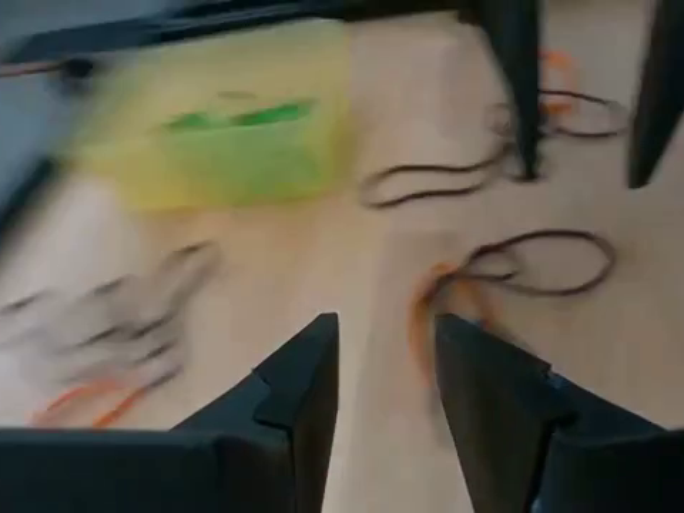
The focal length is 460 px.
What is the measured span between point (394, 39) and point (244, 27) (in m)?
0.166

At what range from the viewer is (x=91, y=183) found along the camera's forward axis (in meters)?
0.399

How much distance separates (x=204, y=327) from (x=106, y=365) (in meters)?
0.063

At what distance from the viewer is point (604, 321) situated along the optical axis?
0.221m

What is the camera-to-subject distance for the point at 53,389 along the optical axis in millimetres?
273

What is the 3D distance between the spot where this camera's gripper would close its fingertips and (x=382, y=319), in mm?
142

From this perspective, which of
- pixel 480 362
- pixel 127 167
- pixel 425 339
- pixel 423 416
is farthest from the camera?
pixel 127 167

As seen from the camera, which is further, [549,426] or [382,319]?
[382,319]

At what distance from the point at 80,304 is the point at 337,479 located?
214 mm

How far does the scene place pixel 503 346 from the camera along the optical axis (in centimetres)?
8.5

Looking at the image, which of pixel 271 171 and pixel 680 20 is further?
pixel 271 171

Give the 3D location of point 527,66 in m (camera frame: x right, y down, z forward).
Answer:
(0.059, -0.061, 0.147)

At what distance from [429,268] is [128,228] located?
229 millimetres

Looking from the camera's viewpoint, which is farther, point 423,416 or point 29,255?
point 29,255

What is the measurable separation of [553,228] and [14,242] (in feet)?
1.309

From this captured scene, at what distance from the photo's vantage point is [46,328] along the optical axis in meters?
0.305

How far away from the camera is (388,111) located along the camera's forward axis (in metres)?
0.364

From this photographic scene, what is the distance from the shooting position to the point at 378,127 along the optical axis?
35.4cm

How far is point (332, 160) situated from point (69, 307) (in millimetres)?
205

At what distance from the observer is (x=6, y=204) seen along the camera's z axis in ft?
1.244

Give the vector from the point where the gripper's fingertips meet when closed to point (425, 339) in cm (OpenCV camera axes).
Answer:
(3.2, 2.3, 12.8)

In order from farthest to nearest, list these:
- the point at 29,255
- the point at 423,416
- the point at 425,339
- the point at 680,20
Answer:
1. the point at 29,255
2. the point at 425,339
3. the point at 423,416
4. the point at 680,20

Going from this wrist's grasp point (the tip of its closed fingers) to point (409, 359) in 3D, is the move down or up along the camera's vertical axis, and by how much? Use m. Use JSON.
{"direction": "down", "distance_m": 0.032}

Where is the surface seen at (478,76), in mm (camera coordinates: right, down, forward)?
(108, -143, 366)

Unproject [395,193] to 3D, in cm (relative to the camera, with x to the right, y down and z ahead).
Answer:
(3.5, -4.2, 30.7)

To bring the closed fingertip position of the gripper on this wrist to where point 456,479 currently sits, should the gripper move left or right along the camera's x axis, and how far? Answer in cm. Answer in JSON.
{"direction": "right", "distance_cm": 3.7}

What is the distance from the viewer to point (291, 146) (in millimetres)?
285
